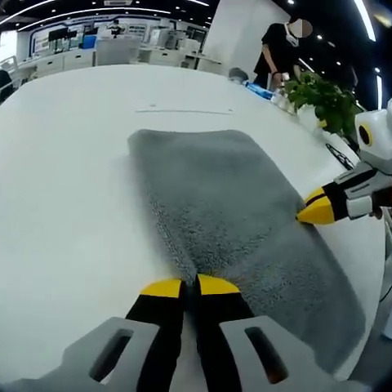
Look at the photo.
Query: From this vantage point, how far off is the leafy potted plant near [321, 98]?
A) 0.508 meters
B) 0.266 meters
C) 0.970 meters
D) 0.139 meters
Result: A
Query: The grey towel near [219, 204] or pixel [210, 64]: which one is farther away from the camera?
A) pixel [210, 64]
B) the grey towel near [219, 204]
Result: A
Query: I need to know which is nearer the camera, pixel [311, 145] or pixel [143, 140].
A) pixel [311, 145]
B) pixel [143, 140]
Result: B
